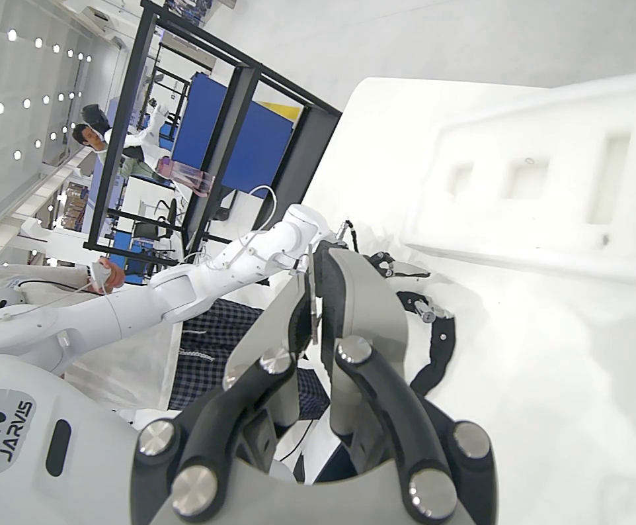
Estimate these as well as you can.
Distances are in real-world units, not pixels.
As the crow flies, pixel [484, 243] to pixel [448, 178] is 13cm.
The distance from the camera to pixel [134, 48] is 88cm.
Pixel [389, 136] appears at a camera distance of 64cm.
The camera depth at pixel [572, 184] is 32cm.
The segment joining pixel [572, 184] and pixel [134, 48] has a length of 111cm.
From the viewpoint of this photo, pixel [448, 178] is 46cm away.
